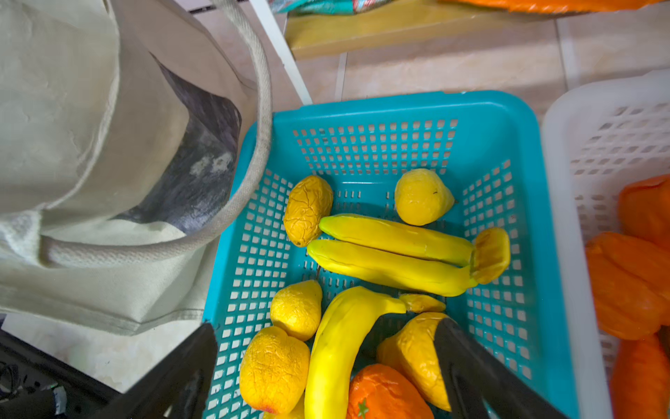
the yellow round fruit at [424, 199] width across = 5 cm
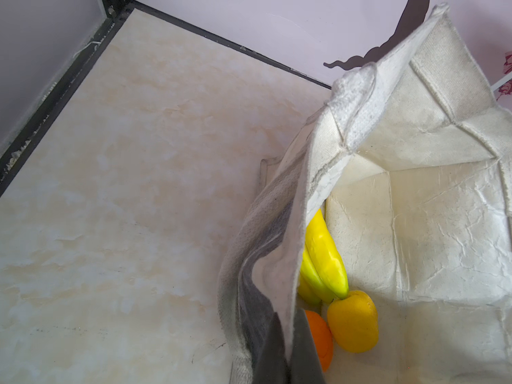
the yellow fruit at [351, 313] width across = 6 cm
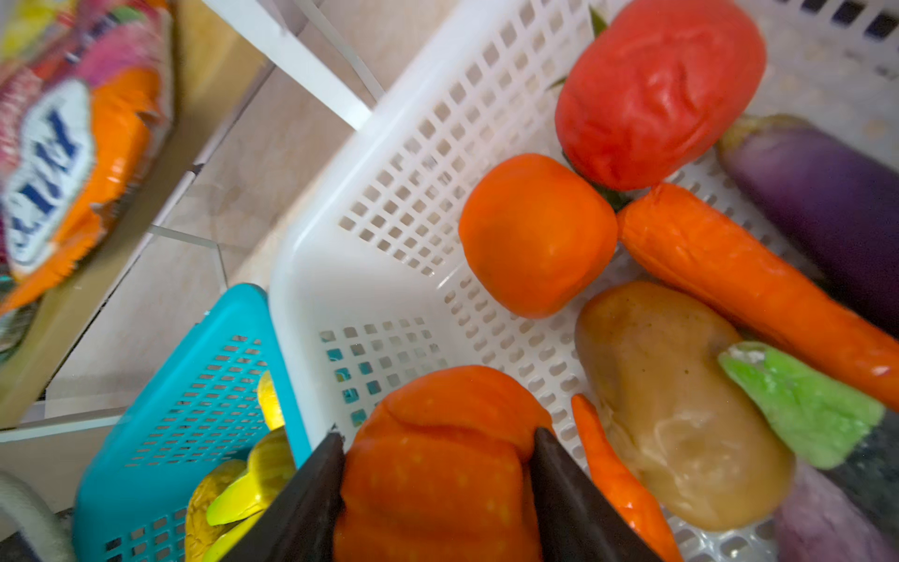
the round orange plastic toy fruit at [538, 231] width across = 7 cm
